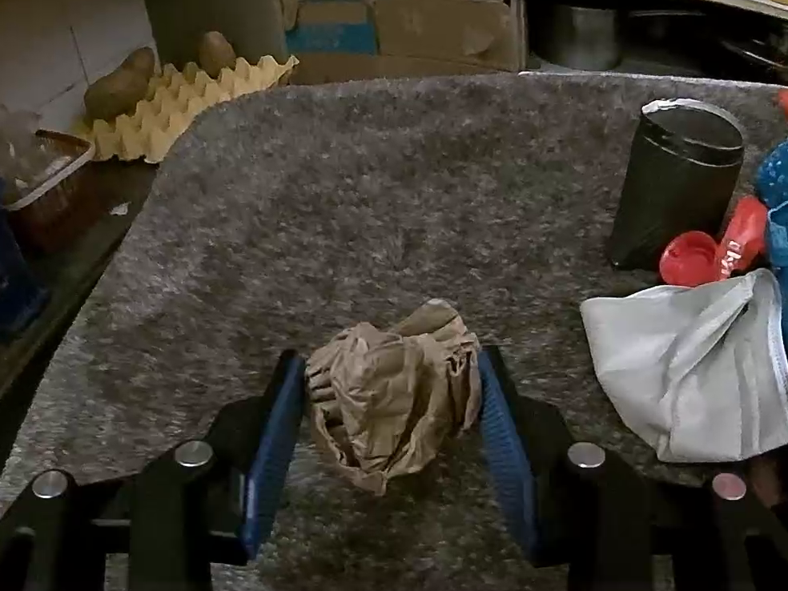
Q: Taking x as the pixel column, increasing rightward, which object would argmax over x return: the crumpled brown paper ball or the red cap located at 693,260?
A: the red cap
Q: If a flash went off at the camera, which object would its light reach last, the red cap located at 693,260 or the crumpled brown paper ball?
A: the red cap
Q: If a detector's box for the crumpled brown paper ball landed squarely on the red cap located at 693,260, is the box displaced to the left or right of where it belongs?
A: right
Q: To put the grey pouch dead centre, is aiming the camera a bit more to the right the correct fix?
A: yes
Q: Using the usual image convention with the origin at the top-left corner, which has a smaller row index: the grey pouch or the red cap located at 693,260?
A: the red cap
